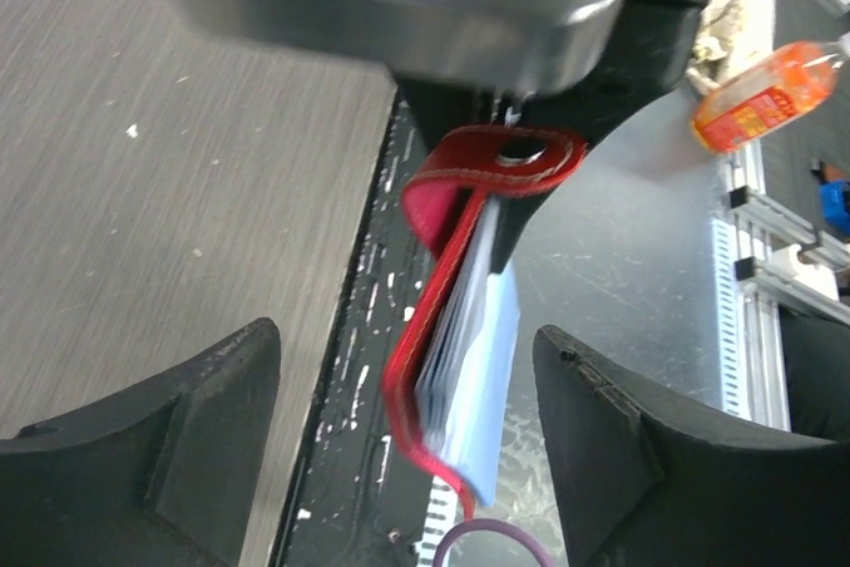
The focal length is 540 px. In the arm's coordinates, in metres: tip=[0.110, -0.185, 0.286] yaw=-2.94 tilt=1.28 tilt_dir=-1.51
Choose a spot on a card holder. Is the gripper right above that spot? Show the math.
Card holder: at (493, 168)
Spot straight below the gripper: (404, 334)
Offset right in the image ≈ -0.006 m (measured parallel to the ground, though from here the point appears right of the landing spot)
Offset up in the image ≈ 0.021 m
Image right, in the arm's axes = (cos(yaw), sin(yaw)) = (cos(-2.94), sin(-2.94)) = (-0.980, -0.200)
Image up, in the arm's axes = (-sin(yaw), cos(yaw)) = (0.200, -0.980)
Move = offset right × image right + offset up × image up = -0.006 × (-0.980, -0.200) + 0.021 × (0.200, -0.980) = (0.010, -0.019) m
Target = tip + move = (0.110, -0.185) + (0.010, -0.019) = (0.120, -0.204) m
Distance to move = √(0.010² + (-0.019)²) = 0.021 m
Lined up (within 0.02 m)? 0.021 ≥ 0.02, so no
